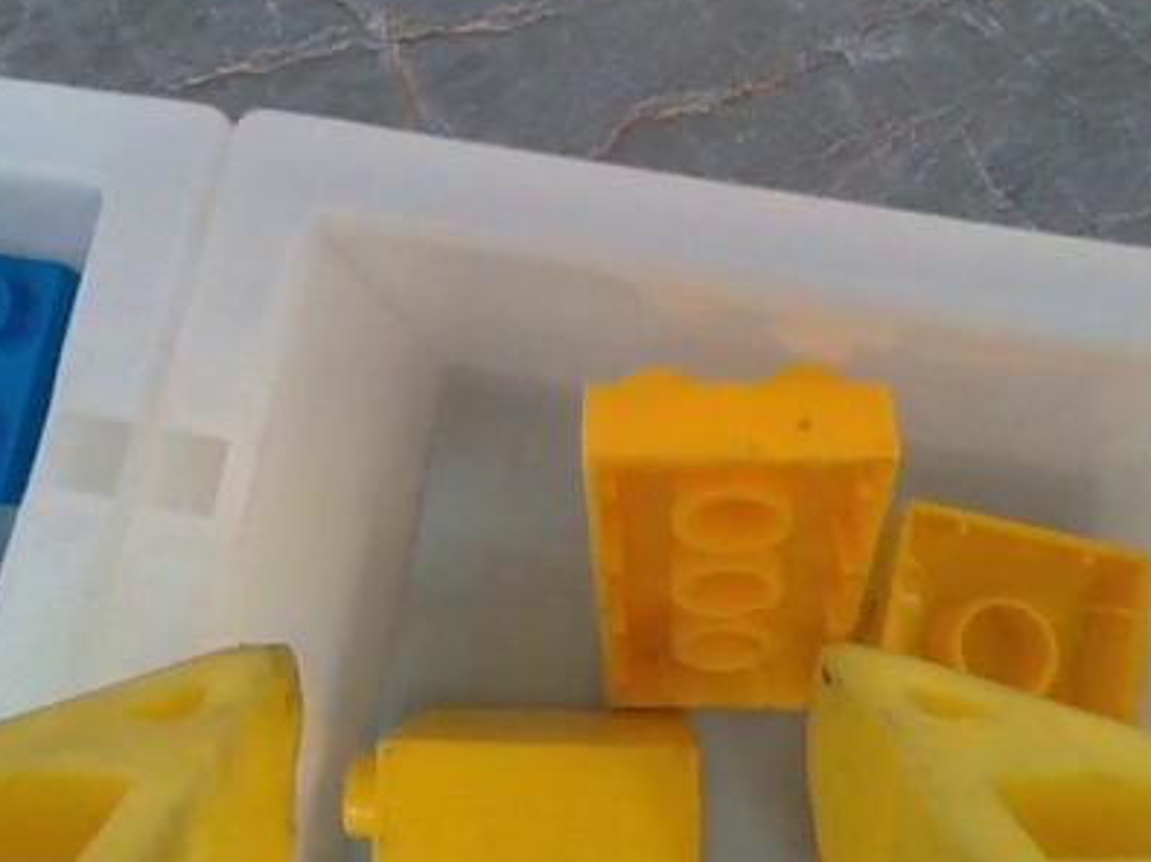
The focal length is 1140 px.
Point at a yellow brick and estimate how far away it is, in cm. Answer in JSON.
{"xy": [514, 854], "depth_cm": 13.3}
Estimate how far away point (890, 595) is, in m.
0.14
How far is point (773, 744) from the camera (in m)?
0.16
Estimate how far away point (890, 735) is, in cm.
7.4
